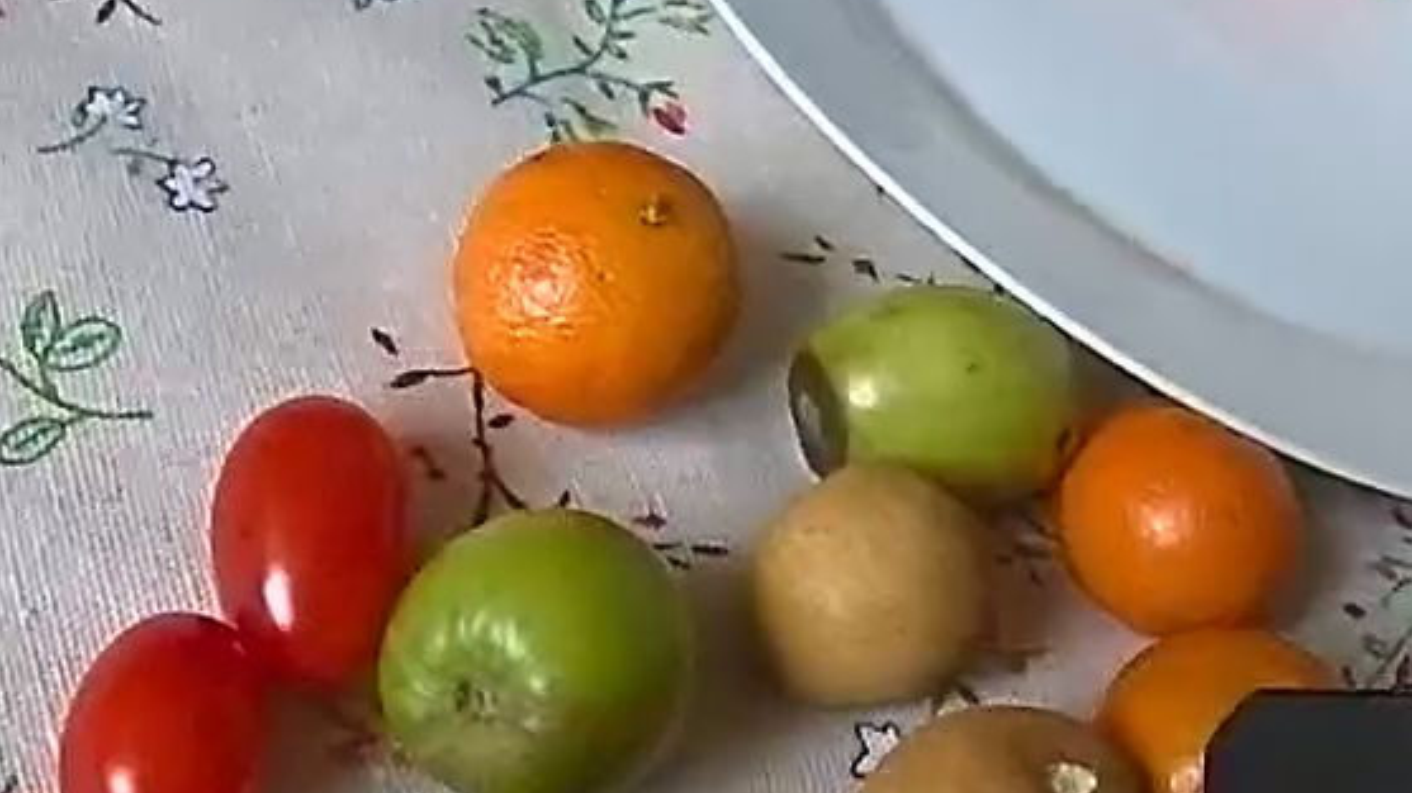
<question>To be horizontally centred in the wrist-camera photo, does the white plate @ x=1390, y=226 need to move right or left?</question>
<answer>Left</answer>
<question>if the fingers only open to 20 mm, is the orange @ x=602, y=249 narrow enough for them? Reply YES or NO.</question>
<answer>NO</answer>
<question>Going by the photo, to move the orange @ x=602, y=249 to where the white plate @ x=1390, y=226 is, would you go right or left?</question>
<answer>Right</answer>
